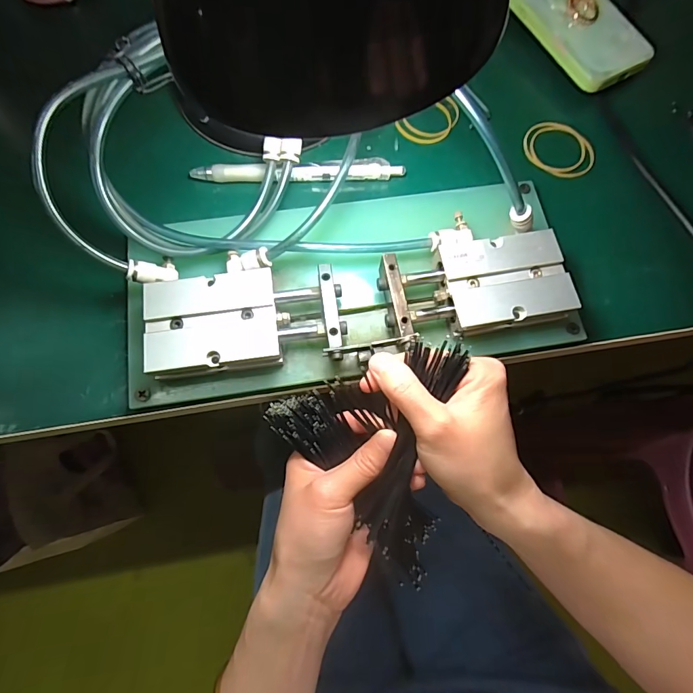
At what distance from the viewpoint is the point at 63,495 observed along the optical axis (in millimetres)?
703

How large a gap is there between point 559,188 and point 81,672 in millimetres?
1373

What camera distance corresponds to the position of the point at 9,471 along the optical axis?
0.63m

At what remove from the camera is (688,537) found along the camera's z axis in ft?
1.83

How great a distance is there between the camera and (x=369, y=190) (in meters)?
0.30

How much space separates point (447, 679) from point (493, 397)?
1.120ft

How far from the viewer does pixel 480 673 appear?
15.05 inches

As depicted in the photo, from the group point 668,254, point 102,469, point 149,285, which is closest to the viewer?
point 149,285

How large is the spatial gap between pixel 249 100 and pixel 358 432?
182 millimetres

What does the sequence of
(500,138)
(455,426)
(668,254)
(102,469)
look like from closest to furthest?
(455,426) < (668,254) < (500,138) < (102,469)

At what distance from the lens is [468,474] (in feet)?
0.69

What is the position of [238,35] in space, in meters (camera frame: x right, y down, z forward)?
(-0.030, -0.087, 0.116)

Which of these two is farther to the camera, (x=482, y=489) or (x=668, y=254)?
(x=668, y=254)

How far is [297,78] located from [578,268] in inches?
9.42

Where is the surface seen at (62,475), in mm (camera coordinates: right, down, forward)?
(-490, 222, 709)

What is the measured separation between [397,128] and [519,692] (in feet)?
1.62

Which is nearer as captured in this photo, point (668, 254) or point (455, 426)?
point (455, 426)

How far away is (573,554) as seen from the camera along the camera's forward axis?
0.22m

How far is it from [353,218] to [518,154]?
14.1cm

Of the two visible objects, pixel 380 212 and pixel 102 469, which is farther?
pixel 102 469

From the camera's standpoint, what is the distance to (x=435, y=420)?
0.21 metres

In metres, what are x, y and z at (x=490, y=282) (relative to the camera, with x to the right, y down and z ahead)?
(0.087, -0.039, 0.248)

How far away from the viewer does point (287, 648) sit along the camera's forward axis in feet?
0.73
